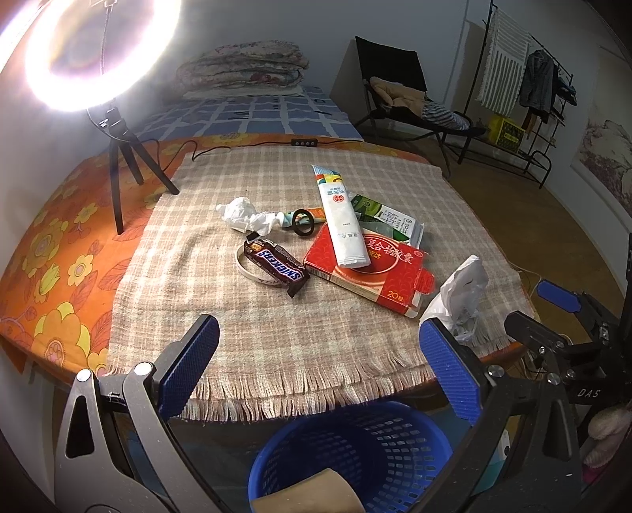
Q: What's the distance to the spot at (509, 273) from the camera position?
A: The camera sees the spot at (509, 273) at a depth of 35.5 cm.
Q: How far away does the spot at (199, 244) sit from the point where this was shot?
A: The z-distance from the camera to the spot at (199, 244) is 30.9 cm.
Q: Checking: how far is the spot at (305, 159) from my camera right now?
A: The camera is separated from the spot at (305, 159) by 51.2 cm.
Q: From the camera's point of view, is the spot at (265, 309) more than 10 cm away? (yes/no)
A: Yes.
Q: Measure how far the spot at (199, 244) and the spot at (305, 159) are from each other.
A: The real-world distance between the spot at (199, 244) and the spot at (305, 159) is approximately 31.1 cm.
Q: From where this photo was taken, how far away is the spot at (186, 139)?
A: The distance between the lens and the spot at (186, 139) is 57.3 cm.
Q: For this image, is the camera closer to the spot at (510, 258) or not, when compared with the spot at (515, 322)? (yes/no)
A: No.
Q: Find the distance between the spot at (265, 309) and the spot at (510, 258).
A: The distance of the spot at (265, 309) from the spot at (510, 258) is about 119.9 cm.
